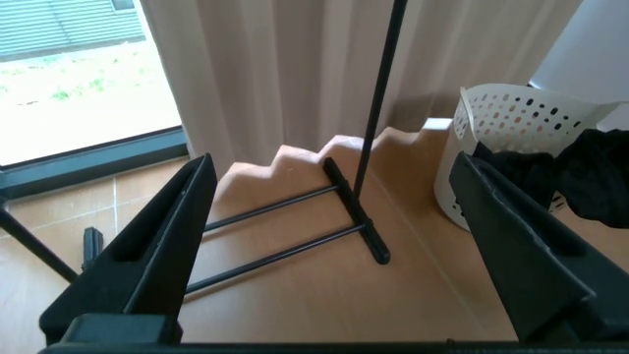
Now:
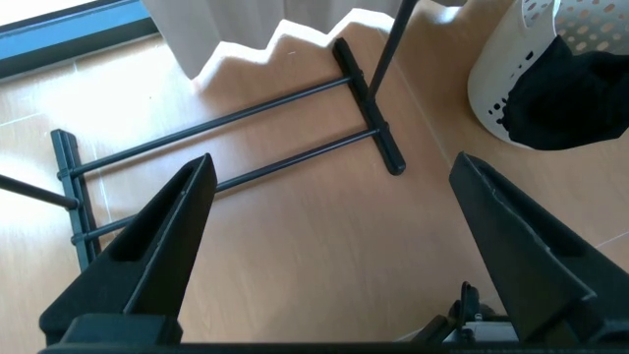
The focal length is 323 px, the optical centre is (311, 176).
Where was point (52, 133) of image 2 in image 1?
[86, 230]
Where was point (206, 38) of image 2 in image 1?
[224, 158]
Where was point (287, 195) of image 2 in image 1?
[285, 283]
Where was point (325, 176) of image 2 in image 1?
[319, 266]
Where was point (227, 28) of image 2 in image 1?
[240, 151]
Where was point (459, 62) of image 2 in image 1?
[425, 174]
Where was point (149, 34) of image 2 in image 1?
[180, 157]
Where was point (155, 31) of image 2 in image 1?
[185, 154]
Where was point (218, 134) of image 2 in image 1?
[227, 232]
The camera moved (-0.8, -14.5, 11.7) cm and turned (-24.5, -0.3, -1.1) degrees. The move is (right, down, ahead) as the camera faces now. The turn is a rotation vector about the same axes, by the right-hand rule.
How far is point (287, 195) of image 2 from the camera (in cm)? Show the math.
Same point in image 1: (285, 283)
Lens distortion: small
With the camera's turn undone = (285, 283) rotated by (24.5, 0.3, 1.1) degrees = (287, 141)
Disparity in y = 141 - 195 = -54 px
Pixels from centre = 141 - 176 = -35 px
Depth = (focal length × move down - pixels from centre × move ahead) / disparity = (323 × (-14.5) - (-35) × 11.7) / (-54) = (-4683.5 - (-409.5)) / (-54) = -4274 / (-54) = 79.1 cm
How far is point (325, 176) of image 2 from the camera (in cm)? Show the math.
Same point in image 1: (319, 266)
Lens distortion: small
With the camera's turn undone = (319, 266) rotated by (24.5, 0.3, 1.1) degrees = (320, 125)
Disparity in y = 125 - 176 = -51 px
Pixels from centre = 125 - 176 = -51 px
Depth = (focal length × move down - pixels from centre × move ahead) / disparity = (323 × (-14.5) - (-51) × 11.7) / (-51) = (-4683.5 - (-596.7)) / (-51) = -4086.8 / (-51) = 80.1 cm
